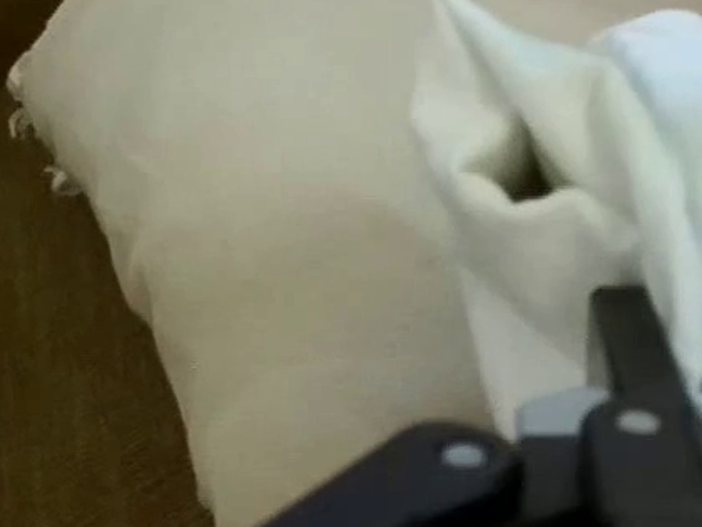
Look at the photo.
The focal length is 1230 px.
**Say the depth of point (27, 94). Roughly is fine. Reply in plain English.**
70 cm.

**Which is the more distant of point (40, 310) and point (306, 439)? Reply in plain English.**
Point (40, 310).

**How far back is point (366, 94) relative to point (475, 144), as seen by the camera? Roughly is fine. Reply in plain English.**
Something like 29 cm.

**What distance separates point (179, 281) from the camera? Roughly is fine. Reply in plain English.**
It's 50 cm away.

